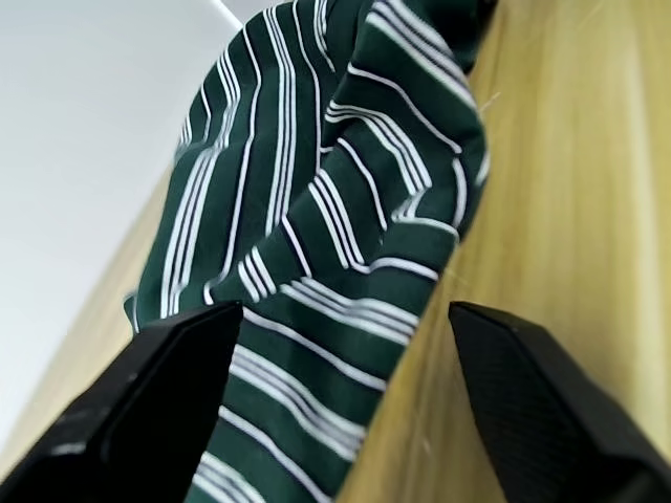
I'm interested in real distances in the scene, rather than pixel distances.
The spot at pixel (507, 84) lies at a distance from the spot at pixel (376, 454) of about 18.0 cm.
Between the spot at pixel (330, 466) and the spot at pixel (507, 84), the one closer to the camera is the spot at pixel (330, 466).
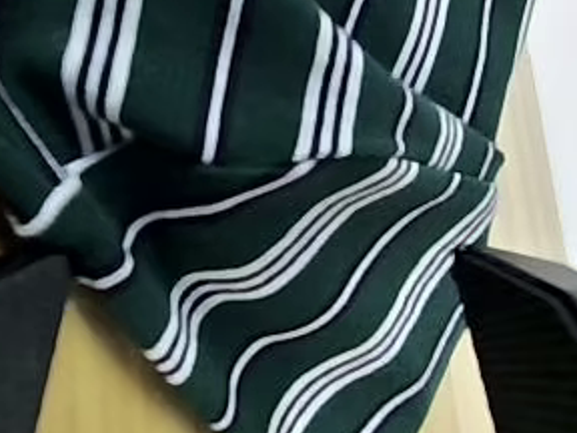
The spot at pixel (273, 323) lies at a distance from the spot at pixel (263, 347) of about 0.7 cm.
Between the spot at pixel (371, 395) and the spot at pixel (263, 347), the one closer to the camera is the spot at pixel (263, 347).
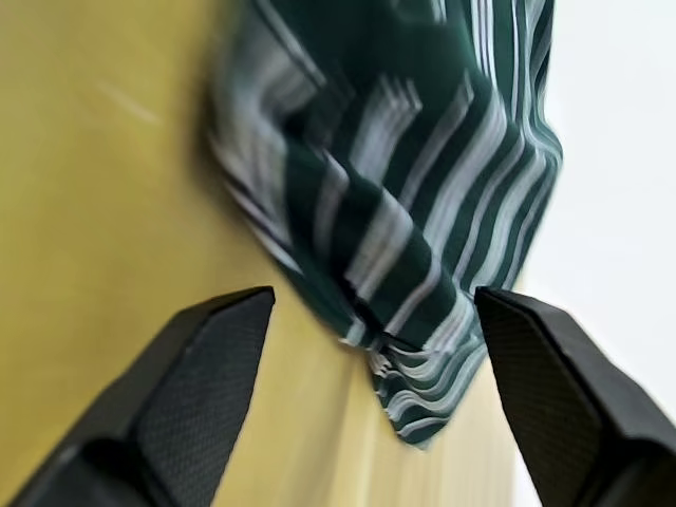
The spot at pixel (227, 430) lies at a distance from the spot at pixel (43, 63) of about 9.3 cm.
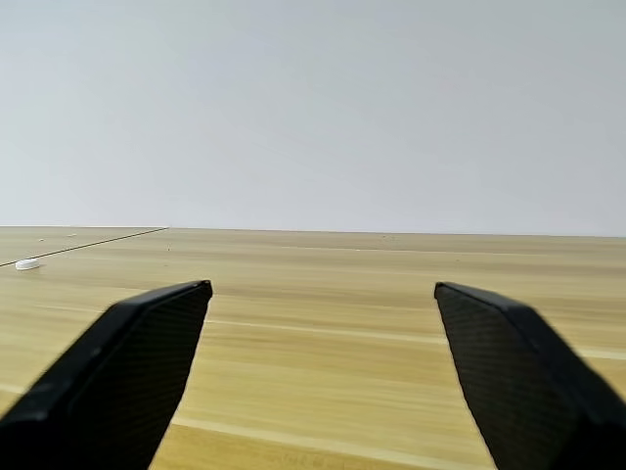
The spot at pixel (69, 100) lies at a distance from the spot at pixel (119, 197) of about 20.5 cm.
